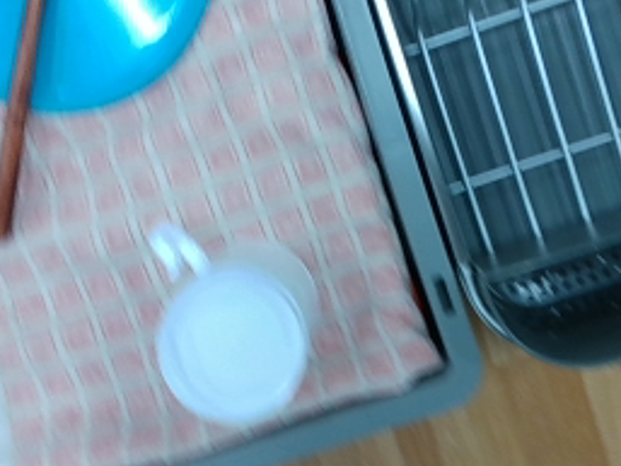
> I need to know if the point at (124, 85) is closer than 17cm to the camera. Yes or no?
no
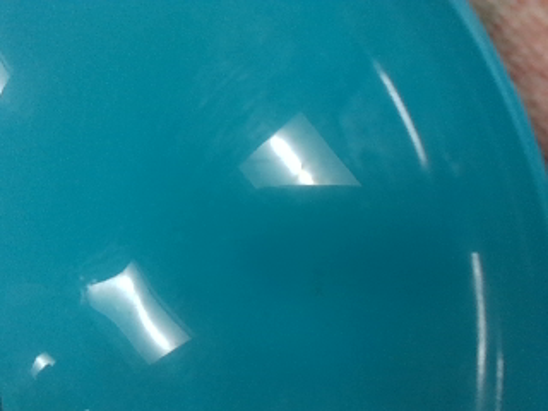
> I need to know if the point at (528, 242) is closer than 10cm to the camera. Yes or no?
yes
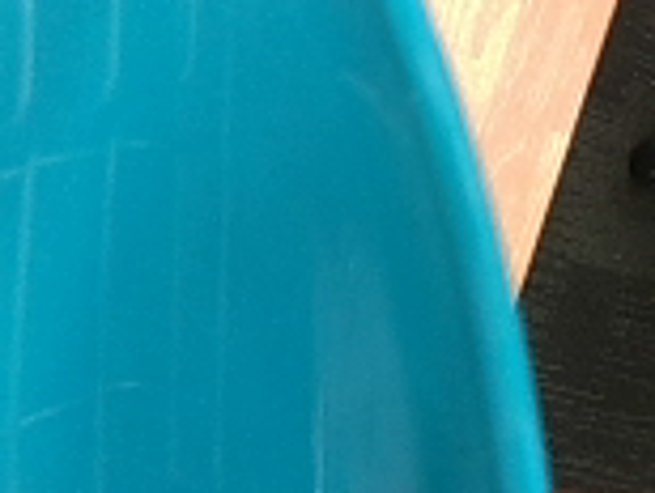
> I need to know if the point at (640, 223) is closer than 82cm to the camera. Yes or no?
no
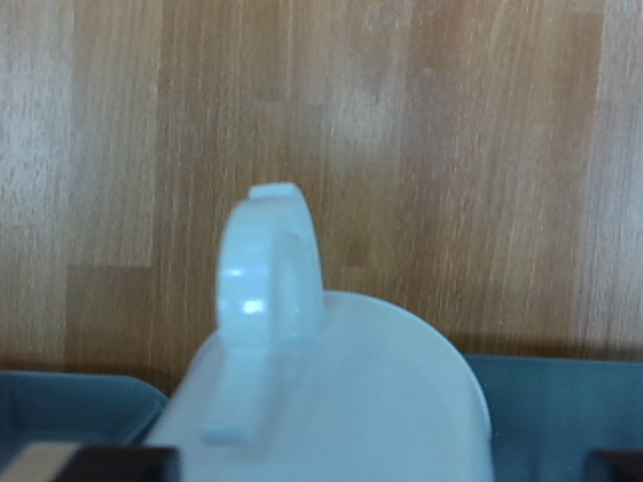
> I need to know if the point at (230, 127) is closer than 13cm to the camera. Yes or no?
no
